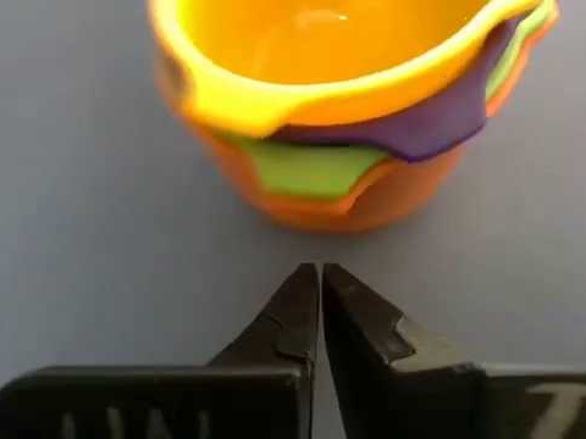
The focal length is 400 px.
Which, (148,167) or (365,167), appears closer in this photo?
(365,167)

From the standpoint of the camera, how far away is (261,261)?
0.123 m

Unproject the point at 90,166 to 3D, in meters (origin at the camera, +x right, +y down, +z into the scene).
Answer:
(-0.072, -0.019, 0.144)

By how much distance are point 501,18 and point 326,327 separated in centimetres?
7.0

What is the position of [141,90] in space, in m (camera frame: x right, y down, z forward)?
(-0.058, -0.049, 0.155)

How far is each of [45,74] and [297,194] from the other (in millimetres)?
147

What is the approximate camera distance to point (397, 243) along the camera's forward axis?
121 millimetres

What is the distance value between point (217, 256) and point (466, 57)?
0.285 ft

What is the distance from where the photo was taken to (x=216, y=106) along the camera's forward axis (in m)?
0.067

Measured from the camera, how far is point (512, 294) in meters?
0.112

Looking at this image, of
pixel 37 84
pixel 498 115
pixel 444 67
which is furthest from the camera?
pixel 37 84

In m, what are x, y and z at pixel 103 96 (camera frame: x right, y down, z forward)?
(-0.074, -0.048, 0.156)

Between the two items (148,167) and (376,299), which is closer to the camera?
(376,299)

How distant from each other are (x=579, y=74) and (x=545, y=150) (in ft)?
0.111

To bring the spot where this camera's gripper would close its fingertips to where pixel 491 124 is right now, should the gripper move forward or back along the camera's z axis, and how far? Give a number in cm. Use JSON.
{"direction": "forward", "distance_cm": 2.4}

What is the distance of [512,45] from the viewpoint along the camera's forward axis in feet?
0.232

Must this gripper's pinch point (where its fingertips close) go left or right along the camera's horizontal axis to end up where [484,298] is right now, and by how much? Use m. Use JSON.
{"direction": "right", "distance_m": 0.043}

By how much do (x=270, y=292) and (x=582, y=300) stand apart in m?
0.086

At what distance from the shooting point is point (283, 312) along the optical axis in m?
0.078

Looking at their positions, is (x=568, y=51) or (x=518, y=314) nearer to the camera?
(x=518, y=314)

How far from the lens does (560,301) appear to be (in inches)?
4.31

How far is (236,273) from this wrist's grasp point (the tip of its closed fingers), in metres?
0.030

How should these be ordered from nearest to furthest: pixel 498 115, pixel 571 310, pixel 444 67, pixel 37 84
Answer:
pixel 444 67 < pixel 571 310 < pixel 498 115 < pixel 37 84

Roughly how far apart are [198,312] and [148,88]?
9.0cm

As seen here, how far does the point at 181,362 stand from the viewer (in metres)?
0.114

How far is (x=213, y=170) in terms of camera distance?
0.451ft

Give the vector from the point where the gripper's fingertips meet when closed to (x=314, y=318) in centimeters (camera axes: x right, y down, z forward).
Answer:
(-0.6, 0.0, -3.2)
